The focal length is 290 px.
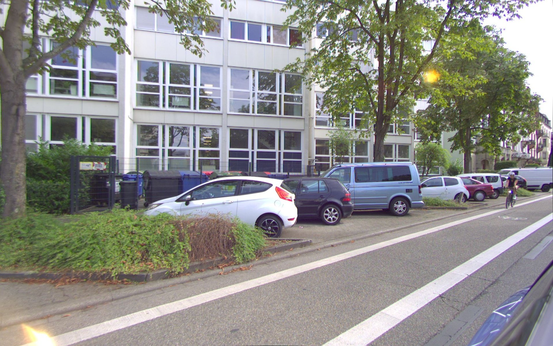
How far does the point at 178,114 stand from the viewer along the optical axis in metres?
17.4

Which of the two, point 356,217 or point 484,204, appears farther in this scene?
point 484,204

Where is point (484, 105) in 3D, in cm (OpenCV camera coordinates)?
(1645, -483, 2224)

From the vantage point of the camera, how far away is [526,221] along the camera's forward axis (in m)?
9.25

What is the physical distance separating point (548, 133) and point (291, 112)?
8925 centimetres

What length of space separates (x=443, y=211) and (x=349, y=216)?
483 cm

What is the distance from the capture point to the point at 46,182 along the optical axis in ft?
30.2

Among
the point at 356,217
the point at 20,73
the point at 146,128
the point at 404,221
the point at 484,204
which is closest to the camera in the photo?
the point at 20,73

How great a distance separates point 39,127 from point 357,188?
18473 mm

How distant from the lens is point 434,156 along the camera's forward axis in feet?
94.1

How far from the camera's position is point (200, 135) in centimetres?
1965

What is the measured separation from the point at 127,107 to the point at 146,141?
399cm

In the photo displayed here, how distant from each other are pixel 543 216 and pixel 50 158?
17497 millimetres

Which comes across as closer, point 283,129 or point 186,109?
point 186,109

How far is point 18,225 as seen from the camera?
5.11 metres

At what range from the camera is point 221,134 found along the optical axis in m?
18.0

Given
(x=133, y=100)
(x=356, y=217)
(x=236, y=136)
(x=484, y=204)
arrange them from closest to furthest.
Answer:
1. (x=356, y=217)
2. (x=484, y=204)
3. (x=133, y=100)
4. (x=236, y=136)

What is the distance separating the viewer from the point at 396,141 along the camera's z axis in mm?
27150

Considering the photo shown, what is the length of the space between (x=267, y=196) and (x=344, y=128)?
18.9 metres

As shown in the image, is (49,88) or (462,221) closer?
(462,221)

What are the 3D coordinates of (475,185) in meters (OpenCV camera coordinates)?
(11.86, 0.90, 16.73)

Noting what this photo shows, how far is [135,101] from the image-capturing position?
16.9 meters

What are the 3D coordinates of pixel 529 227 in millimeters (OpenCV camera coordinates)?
(7125, 1548, 7939)
